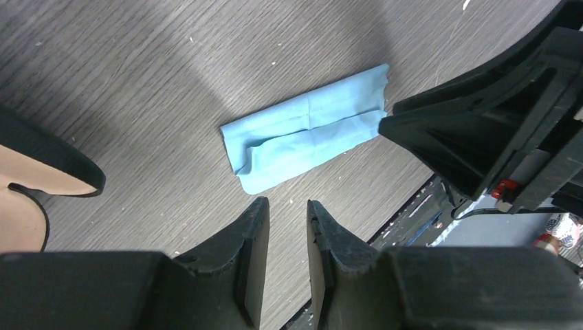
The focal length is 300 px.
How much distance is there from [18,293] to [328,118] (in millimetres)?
209

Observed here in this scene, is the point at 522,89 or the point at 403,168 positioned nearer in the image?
the point at 522,89

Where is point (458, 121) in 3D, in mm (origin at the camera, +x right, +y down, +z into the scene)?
(94, -26, 166)

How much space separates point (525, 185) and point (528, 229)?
1.841ft

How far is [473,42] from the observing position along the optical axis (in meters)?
0.271

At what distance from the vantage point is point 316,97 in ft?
0.694

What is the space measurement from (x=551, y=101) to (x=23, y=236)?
0.805 ft

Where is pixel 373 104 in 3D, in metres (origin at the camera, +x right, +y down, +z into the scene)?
(0.067, -0.051, 0.241)

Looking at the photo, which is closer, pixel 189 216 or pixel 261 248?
pixel 261 248

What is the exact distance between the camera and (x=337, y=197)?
0.900 feet

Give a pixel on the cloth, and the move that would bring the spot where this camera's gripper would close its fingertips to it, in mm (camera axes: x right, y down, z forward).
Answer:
(309, 130), offset (16, -45, 73)

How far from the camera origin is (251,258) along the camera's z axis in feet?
0.264

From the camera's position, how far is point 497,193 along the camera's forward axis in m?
0.168

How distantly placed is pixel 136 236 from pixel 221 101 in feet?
0.344

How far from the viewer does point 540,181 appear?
14.0 centimetres

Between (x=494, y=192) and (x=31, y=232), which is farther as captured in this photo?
(x=494, y=192)

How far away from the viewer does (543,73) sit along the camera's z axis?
0.118 metres

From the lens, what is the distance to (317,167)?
0.806 feet
